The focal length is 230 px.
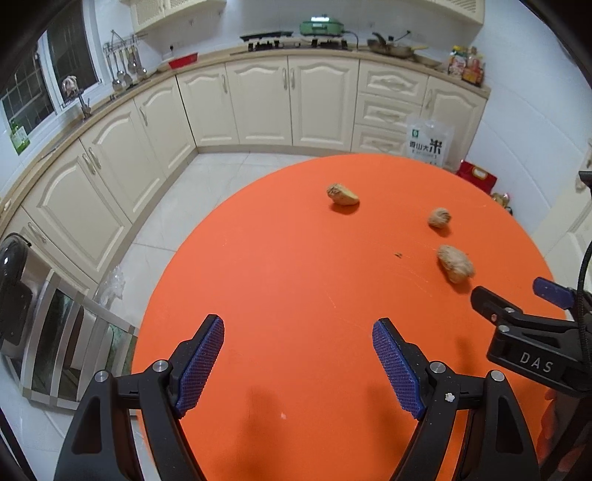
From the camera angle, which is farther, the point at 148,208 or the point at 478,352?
the point at 148,208

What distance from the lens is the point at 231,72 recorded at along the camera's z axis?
1.080 meters

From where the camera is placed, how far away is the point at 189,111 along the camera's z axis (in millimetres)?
1345

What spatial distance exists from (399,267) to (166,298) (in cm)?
27.4

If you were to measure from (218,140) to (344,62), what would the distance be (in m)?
1.075

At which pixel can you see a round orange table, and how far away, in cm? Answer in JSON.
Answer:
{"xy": [278, 296], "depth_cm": 23.8}

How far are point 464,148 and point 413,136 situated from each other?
0.391 m

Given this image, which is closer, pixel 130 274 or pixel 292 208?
pixel 292 208

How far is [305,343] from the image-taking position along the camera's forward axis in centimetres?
20.9

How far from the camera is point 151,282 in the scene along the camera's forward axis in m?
1.024

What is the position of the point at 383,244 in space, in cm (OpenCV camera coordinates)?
(10.4, -1.5, 26.7)

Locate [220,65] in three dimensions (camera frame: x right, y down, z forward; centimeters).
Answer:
(-48.3, -121.4, 103.9)

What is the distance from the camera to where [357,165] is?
0.362 m

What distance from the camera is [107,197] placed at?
3.148 ft

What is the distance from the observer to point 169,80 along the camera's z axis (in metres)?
1.064

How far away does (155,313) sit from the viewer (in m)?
0.230

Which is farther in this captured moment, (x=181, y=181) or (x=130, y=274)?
(x=181, y=181)

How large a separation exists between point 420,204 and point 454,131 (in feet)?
4.134

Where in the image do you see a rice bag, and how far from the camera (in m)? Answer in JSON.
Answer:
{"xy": [429, 142], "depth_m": 1.082}
